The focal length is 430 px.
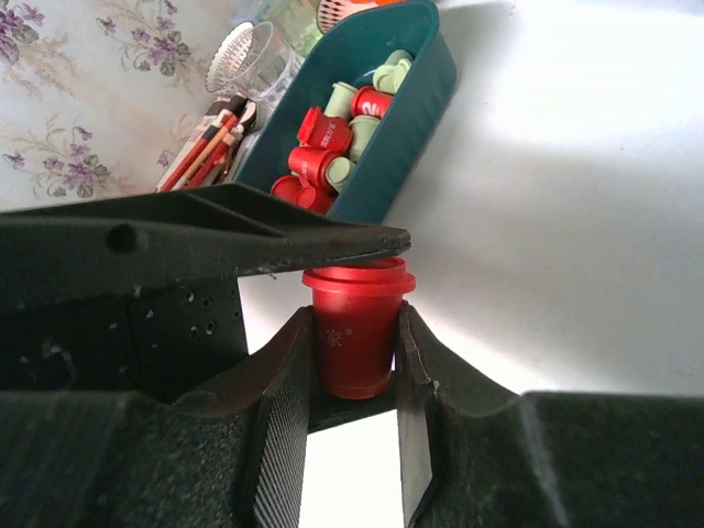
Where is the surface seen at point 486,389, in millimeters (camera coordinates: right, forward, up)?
(23, 77, -22)

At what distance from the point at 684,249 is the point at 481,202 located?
129 mm

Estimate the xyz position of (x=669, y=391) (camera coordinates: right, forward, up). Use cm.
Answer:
(15.1, 20.6, -6.0)

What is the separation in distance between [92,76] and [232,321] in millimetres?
653

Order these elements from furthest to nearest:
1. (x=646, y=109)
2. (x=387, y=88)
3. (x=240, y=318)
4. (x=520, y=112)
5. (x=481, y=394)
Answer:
(x=387, y=88)
(x=520, y=112)
(x=646, y=109)
(x=240, y=318)
(x=481, y=394)

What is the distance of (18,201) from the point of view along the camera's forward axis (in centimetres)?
62.6

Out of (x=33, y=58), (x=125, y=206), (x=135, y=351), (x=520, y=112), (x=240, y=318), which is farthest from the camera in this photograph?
(x=33, y=58)

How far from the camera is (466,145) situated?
0.350m

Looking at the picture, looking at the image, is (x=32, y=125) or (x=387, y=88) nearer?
(x=387, y=88)

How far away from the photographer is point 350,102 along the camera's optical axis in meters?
0.441

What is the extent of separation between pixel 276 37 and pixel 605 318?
0.453 meters

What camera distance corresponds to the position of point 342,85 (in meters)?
0.437

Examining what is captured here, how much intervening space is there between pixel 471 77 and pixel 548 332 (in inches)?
9.54

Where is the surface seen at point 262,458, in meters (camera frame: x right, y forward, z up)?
(-0.013, 0.062, -0.028)

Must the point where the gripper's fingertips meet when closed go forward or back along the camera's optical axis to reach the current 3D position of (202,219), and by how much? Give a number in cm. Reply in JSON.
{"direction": "back", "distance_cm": 2.3}

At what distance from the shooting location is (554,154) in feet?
0.977

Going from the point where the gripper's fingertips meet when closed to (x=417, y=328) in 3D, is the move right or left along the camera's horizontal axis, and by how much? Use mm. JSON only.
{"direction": "right", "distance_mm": 23}

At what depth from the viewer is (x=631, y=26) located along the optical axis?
30.0 cm

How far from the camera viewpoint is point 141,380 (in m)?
0.142

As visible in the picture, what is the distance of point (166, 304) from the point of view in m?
0.149

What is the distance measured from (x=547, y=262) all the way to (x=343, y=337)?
0.611ft

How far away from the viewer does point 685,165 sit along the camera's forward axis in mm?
243

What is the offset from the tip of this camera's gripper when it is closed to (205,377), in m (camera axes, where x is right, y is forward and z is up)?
(-0.050, 0.012, -0.024)

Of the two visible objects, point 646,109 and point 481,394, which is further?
point 646,109

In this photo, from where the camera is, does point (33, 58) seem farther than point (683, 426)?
Yes

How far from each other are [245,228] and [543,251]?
0.212 m

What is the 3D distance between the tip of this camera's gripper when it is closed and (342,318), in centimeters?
1.8
